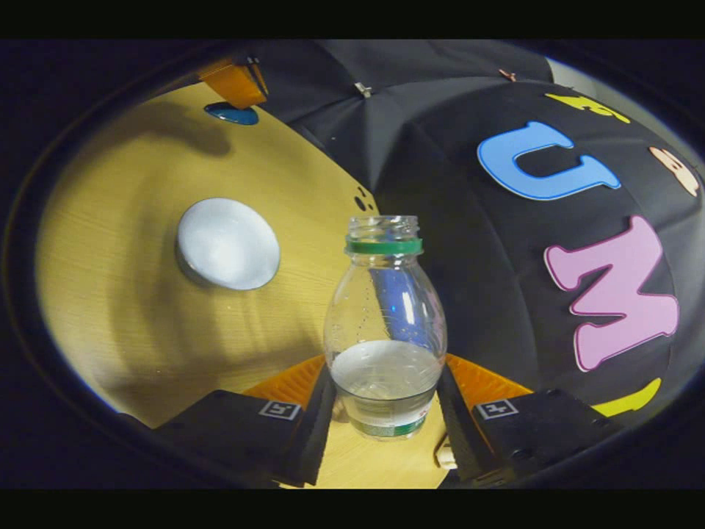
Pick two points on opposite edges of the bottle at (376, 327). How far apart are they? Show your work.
True span ≈ 5.5 cm
Endpoints: (324, 327), (445, 327)
Span in the image = 445 − 324 = 121 px
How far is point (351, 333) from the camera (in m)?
0.101
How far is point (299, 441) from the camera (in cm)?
6.1
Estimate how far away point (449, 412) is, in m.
0.094
